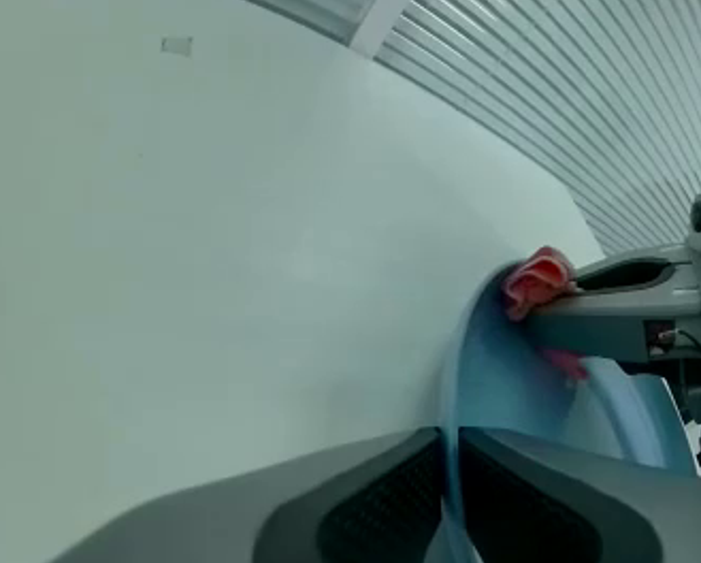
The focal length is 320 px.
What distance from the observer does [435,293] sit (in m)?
0.18

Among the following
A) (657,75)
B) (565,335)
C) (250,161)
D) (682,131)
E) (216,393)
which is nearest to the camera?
(216,393)

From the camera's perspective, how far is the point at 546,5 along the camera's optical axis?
26.9cm

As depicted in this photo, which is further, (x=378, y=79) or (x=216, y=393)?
(x=378, y=79)

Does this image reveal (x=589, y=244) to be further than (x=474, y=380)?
Yes

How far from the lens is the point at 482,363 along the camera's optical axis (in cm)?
15.8

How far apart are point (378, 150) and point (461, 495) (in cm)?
22.4

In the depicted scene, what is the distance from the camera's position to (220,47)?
0.708ft

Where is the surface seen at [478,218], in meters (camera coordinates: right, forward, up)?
(0.105, 0.250, 0.054)

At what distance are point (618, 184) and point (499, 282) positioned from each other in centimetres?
60.2

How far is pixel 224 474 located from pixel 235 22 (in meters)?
0.33

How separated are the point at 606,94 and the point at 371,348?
535 mm

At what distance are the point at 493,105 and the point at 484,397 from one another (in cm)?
42.2

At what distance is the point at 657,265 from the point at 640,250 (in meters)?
0.02

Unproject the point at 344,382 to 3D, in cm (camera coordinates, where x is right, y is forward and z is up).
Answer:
(-0.4, 12.9, -4.1)

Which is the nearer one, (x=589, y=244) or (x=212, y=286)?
(x=212, y=286)

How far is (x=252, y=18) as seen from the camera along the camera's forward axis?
0.873ft

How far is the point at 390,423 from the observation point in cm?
12.6

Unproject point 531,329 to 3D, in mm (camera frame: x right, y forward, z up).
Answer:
(107, 171, -30)

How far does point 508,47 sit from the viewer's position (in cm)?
32.3

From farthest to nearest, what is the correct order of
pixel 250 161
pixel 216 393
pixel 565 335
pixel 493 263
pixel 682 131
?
pixel 682 131 > pixel 493 263 > pixel 250 161 > pixel 565 335 > pixel 216 393

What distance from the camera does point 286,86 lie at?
22.6 centimetres

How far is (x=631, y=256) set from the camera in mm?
145
